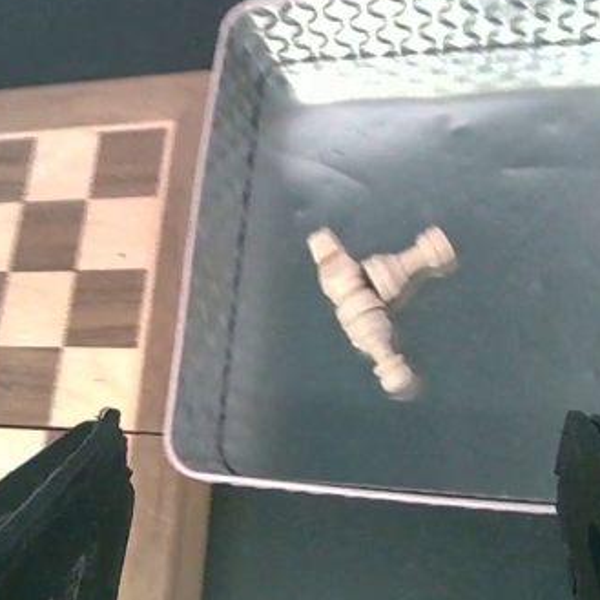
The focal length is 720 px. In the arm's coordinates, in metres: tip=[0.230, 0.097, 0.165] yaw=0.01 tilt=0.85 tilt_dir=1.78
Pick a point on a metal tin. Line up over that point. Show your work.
Metal tin: pixel (546, 115)
Going straight down, the gripper lands at: (442, 475)
Gap right in the image ≈ 0.045 m
Gap up in the image ≈ 0.129 m
Image right, in the arm's axes = (cos(yaw), sin(yaw)) = (cos(0.01), sin(0.01)) = (1.000, 0.010)
Image up, in the arm's axes = (-sin(yaw), cos(yaw)) = (-0.010, 1.000)
Move = gap right · image right + gap up · image up = 0.045 · (1.000, 0.010) + 0.129 · (-0.010, 1.000) = (0.044, 0.129) m
New position = tip + move = (0.230, 0.097) + (0.044, 0.129) = (0.274, 0.226) m
Distance to move = √(0.044² + 0.129²) = 0.136 m
Lined up before the move (within 0.02 m)? 0.136 ≥ 0.02, so no
